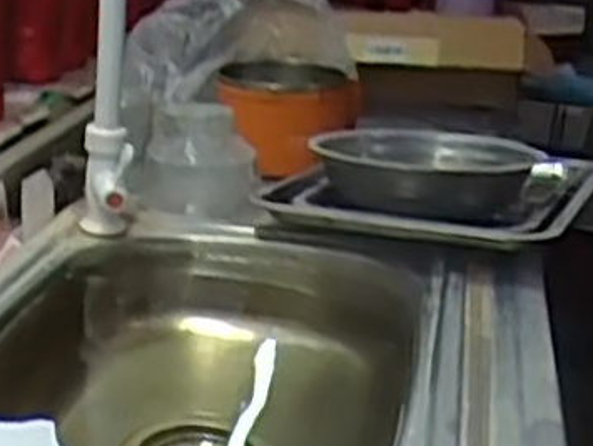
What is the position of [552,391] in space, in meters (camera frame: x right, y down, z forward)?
(0.156, 0.104, 0.680)

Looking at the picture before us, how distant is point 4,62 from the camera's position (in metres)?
1.198

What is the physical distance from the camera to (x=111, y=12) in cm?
82.9

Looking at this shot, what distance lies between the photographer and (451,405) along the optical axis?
65.4cm

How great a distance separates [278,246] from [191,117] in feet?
0.473

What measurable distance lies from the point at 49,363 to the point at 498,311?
337 millimetres

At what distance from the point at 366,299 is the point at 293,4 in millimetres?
384

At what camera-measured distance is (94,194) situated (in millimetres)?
890

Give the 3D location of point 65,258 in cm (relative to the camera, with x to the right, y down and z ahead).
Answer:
(-18.6, 2.8, 87.1)

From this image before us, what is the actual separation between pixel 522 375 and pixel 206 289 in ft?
1.207

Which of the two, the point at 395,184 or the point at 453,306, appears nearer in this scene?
the point at 453,306

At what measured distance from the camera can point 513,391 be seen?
0.655m

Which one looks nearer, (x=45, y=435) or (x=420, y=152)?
(x=45, y=435)

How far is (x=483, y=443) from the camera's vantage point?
62.5 centimetres

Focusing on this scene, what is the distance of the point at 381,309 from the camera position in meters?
0.888

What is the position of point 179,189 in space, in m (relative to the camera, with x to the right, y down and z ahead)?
(-0.105, -0.030, 0.978)

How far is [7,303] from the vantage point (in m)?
0.784

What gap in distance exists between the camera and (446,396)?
66.3 cm

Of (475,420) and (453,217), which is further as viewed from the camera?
(453,217)

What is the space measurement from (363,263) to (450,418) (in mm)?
287

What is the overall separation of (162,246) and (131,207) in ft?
0.192

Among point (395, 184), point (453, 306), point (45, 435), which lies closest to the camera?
point (45, 435)

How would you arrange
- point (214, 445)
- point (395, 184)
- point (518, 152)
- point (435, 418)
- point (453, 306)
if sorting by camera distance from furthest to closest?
point (518, 152) → point (395, 184) → point (453, 306) → point (214, 445) → point (435, 418)
